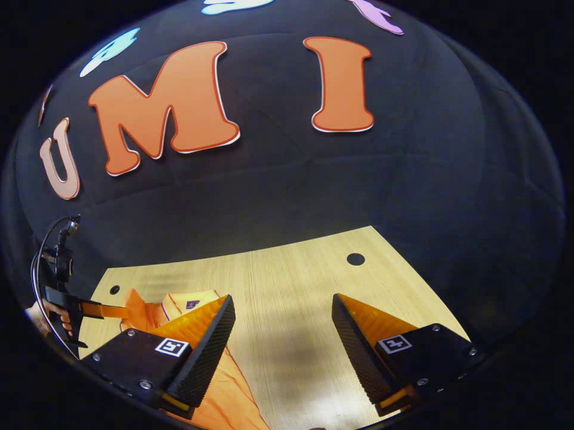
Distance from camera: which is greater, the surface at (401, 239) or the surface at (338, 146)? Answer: The surface at (401, 239)
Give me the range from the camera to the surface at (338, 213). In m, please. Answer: About 0.560 m
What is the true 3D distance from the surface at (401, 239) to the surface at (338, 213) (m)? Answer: About 0.284 m
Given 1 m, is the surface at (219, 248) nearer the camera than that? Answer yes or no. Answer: Yes
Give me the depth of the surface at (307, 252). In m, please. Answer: About 0.562 m
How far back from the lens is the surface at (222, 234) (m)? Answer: About 0.532 m
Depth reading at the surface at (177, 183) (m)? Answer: About 0.401 m
